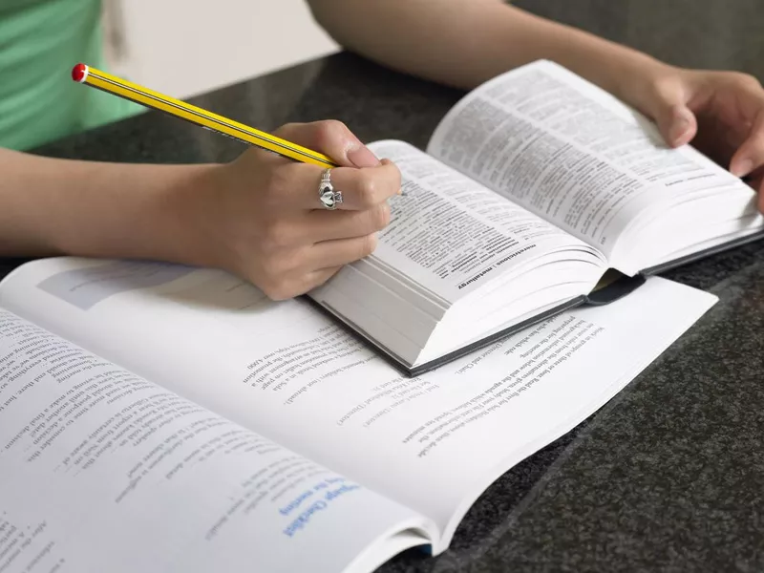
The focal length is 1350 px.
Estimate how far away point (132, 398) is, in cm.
59.7
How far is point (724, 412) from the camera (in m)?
0.625
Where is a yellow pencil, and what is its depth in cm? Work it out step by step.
Pixel: (196, 116)
Opposite edges: (72, 70), (335, 165)
Apparent size = √((335 - 72)² + (165 - 70)²) = 280 px
Real size ≈ 13.0 cm
Depth = focal length × real size / apparent size = 1350 × 13.0 / 280 = 62.7 cm
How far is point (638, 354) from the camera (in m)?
0.653
